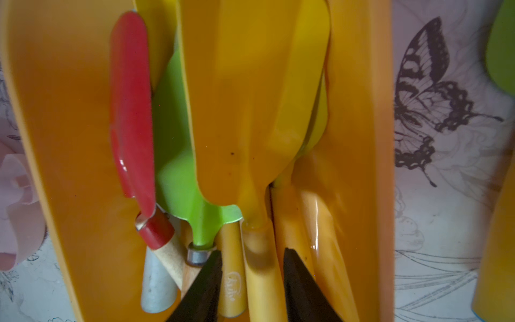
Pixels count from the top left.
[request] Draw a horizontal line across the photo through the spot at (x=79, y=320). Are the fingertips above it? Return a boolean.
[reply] true
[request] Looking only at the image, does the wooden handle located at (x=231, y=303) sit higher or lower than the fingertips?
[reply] lower
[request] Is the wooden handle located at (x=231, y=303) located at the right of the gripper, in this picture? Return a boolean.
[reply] false
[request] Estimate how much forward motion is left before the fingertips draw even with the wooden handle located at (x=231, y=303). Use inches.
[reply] 0.3 in
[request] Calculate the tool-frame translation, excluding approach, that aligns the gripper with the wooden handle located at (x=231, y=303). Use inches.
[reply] left 0.6 in / down 2.2 in
